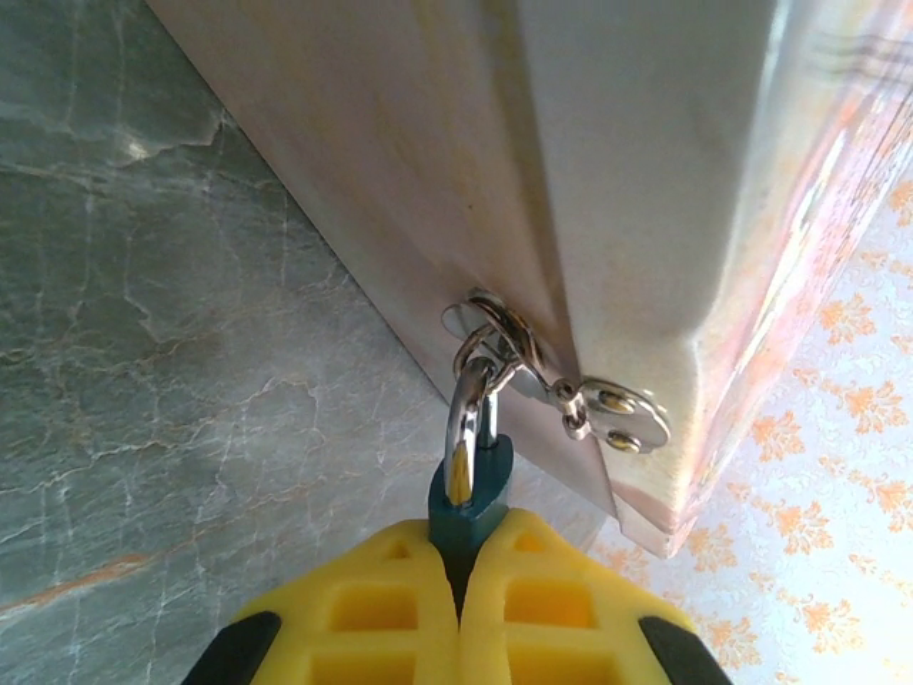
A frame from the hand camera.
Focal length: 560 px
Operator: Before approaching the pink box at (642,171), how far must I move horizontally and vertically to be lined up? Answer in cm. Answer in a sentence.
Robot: It needs 1.5 centimetres to the right and 6.4 centimetres up.
